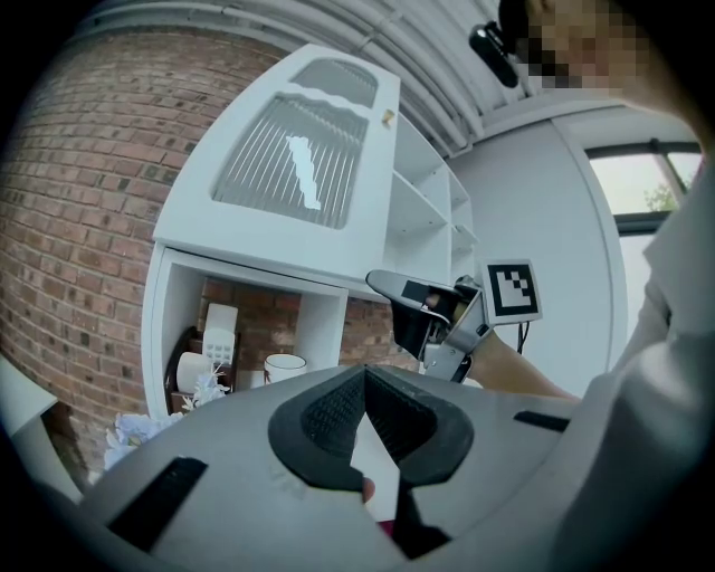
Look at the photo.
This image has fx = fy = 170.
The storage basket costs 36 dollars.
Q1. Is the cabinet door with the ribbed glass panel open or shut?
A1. Open

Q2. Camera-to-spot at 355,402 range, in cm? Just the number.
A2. 9.2

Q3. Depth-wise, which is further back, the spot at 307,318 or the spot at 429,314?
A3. spot at 307,318

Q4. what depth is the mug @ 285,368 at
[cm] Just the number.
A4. 25.8

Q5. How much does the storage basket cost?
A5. 36 dollars

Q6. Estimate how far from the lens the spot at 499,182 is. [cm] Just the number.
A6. 91.3

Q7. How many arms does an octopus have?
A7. An octopus has eight arms.

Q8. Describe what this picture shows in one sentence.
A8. A wide-angle view past a gripper's dark jaws shows a white cabinet against a brick wall, with a second gripper carrying a black-and-white square marker and a person at the right whose face is blurred.

